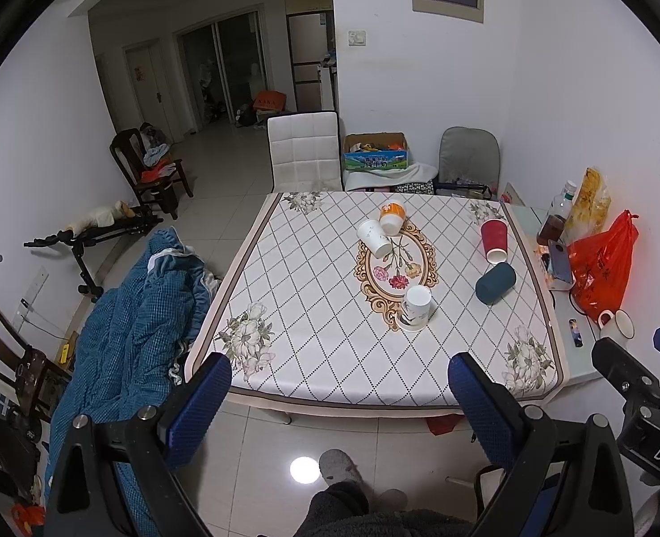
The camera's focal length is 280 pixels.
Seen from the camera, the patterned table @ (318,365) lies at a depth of 53 cm.
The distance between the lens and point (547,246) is 63 cm.
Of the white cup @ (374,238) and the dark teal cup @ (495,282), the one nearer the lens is the dark teal cup.
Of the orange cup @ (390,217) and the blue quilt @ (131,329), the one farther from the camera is the blue quilt.
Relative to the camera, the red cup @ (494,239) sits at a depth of 65 cm.
